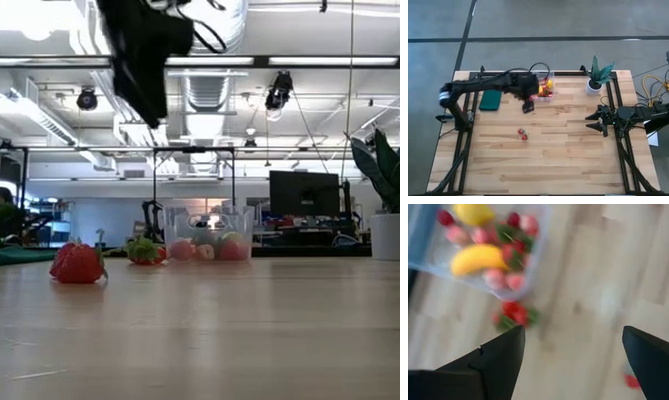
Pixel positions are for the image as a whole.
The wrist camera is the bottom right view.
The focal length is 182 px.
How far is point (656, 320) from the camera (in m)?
0.283
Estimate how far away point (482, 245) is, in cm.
27.4
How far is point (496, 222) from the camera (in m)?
0.297
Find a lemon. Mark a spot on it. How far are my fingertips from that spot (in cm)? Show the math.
Where the fingertips would meet: at (574, 333), depth: about 11.0 cm
Lemon: at (473, 210), depth: about 26.4 cm
Ahead = object depth - fingertip depth = 26.4 - 11.0 = 15.4 cm
Right of the fingertips: about -13.5 cm
Down from the fingertips: about -15.4 cm
Distance = sqrt(ahead^2 + right^2 + down^2) = sqrt(15.4^2 + (-13.5)^2 + (-15.4)^2) = 25.6 cm
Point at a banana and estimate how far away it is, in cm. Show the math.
Pixel: (478, 258)
Edges: (451, 262), (502, 255)
Size in the image = sqrt((502 - 451)^2 + (262 - 255)^2) = 51 px
Physical size: about 7.9 cm
Depth = focal length * physical size / size in the image = 182 * 7.9 / 51 = 28.2 cm
